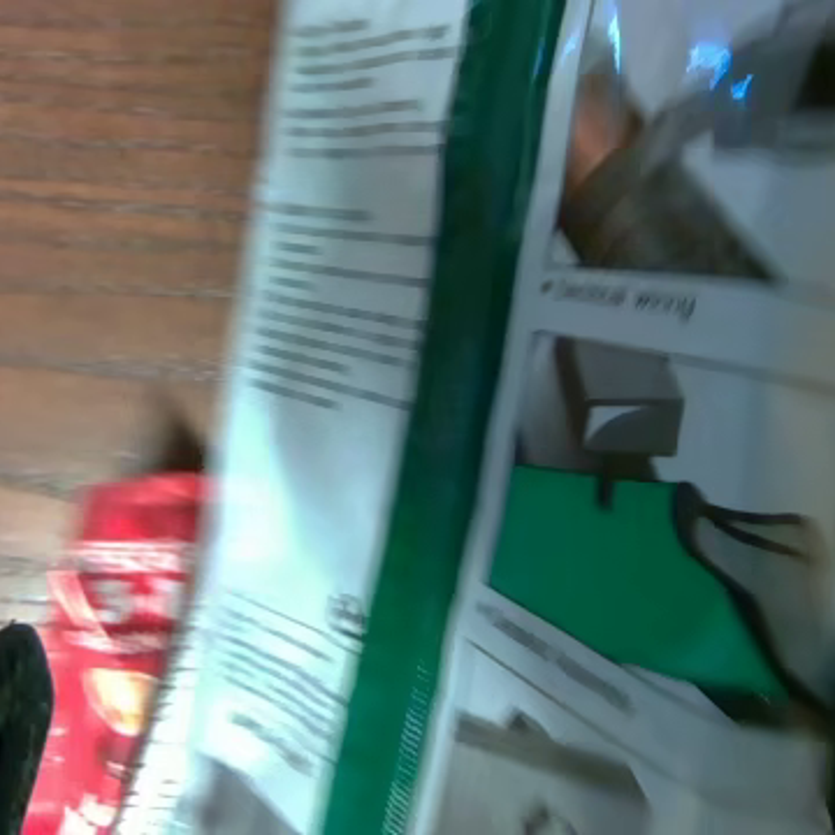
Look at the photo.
### For a straight-on approach to the packet seen at [606, 235], what lateral and vertical repositioning does the gripper need first? Measure in cm. Answer in JSON. Count right and down as positive.
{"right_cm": 3.5, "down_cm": -4.4}

### How far forward of the tool tip is the packet seen at [606, 235], along the tool axis? Measure in cm. Answer in JSON.
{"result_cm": 6.5}

